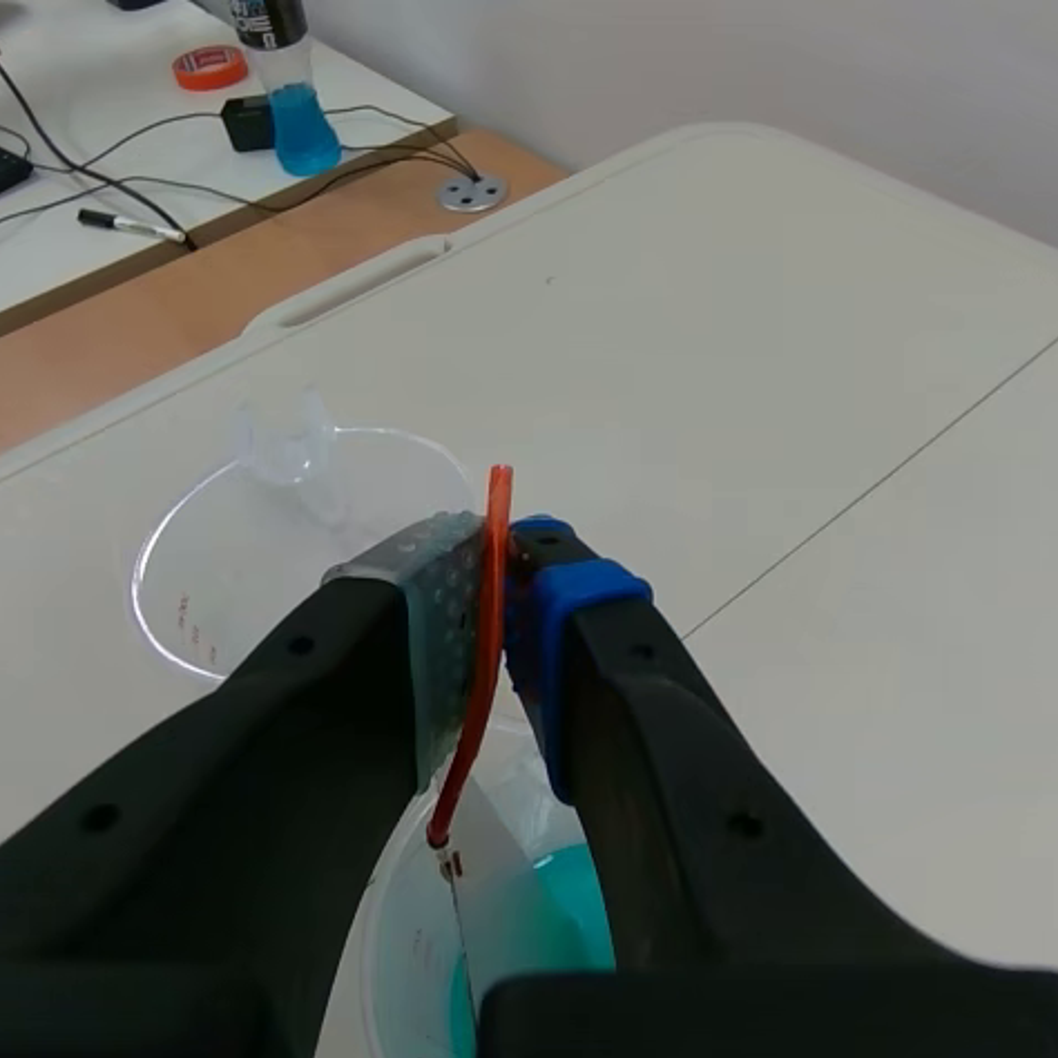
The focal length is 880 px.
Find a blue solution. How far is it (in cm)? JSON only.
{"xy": [309, 146], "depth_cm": 93.2}
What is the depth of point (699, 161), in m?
0.512
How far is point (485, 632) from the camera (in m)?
0.123
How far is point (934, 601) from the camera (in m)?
0.317
